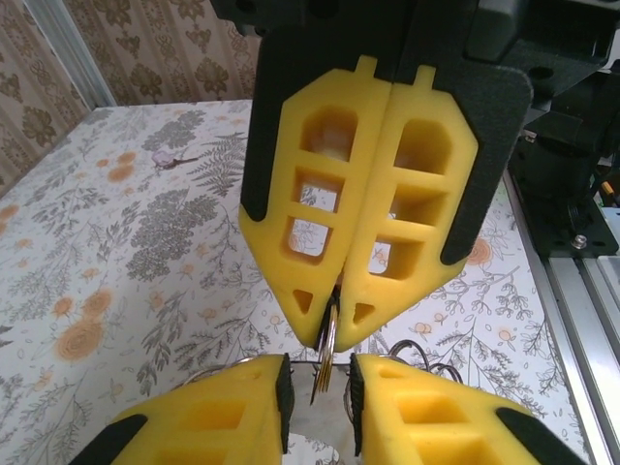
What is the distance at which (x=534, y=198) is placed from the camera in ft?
1.35

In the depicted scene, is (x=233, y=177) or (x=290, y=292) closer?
(x=290, y=292)

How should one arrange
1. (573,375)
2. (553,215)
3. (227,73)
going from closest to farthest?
(573,375)
(553,215)
(227,73)

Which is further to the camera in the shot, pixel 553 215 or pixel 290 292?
pixel 553 215

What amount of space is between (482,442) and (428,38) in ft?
0.23

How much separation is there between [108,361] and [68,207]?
277 mm

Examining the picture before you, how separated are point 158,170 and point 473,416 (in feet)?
1.88

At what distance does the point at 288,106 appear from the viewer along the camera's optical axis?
0.08 m

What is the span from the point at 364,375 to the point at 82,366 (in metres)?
0.36

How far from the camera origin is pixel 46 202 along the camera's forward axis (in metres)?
0.53

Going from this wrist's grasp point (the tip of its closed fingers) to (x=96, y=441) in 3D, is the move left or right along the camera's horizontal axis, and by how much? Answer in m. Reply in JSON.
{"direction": "left", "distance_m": 0.036}

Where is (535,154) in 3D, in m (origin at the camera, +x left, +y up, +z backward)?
(-0.233, 0.083, -0.393)

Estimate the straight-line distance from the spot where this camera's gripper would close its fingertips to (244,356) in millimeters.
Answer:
260

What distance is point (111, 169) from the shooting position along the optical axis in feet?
1.89

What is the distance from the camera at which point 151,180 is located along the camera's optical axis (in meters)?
0.54

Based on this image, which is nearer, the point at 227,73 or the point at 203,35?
the point at 203,35

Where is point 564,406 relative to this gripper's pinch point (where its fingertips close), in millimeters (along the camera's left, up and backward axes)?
(-183, -93, -181)

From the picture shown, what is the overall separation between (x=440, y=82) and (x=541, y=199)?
404 mm

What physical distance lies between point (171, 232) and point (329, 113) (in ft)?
1.38

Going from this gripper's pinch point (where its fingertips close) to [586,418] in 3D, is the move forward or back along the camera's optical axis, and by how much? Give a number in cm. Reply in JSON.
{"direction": "forward", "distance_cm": 17.4}

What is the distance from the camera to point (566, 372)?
0.963ft

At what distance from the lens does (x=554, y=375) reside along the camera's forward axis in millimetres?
290

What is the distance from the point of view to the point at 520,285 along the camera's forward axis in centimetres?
34.9

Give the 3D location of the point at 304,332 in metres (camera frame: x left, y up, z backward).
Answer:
(0.002, -0.024, -0.091)

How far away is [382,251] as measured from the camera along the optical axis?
1.291 feet

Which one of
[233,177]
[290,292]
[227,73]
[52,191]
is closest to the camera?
[290,292]

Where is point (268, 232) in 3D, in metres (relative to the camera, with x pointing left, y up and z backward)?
(0.010, 0.000, -0.085)
